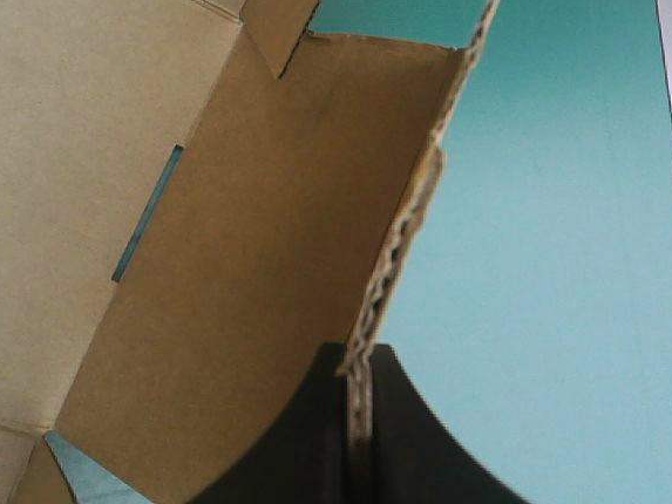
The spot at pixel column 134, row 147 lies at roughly 0.229 metres from the camera.
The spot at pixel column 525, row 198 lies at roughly 0.316 metres from the camera.
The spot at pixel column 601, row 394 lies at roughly 0.339 metres from the camera.
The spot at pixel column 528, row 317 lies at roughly 0.317 metres from the camera.
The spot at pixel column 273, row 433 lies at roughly 0.085 metres from the camera.
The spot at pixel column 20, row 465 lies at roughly 0.221 metres from the camera.
